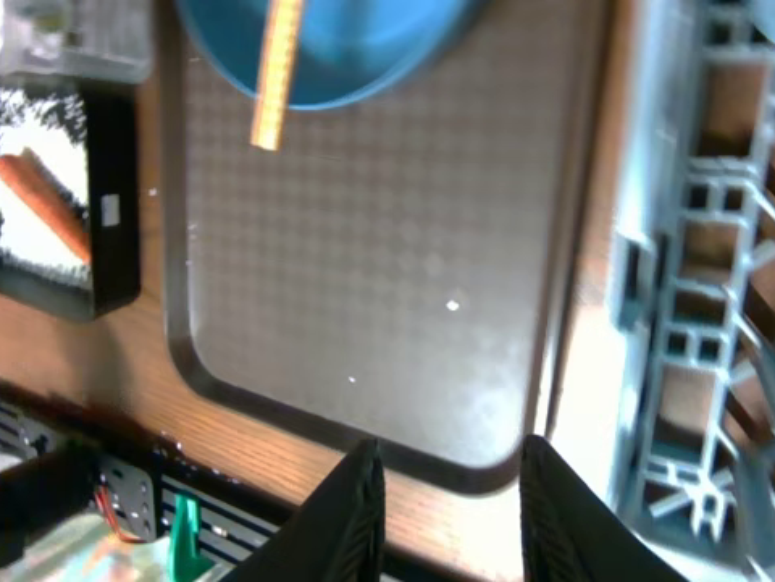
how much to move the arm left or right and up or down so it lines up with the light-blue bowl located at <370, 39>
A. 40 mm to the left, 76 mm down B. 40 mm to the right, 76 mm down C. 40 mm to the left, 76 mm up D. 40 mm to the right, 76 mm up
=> C. 40 mm to the left, 76 mm up
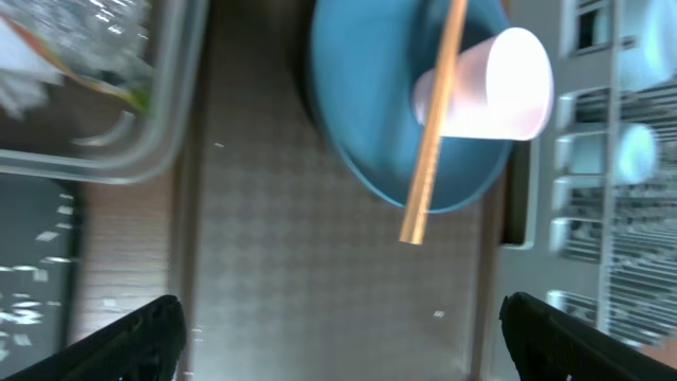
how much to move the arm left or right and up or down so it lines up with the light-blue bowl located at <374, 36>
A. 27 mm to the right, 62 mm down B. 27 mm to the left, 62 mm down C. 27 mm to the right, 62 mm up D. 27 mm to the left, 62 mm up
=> C. 27 mm to the right, 62 mm up
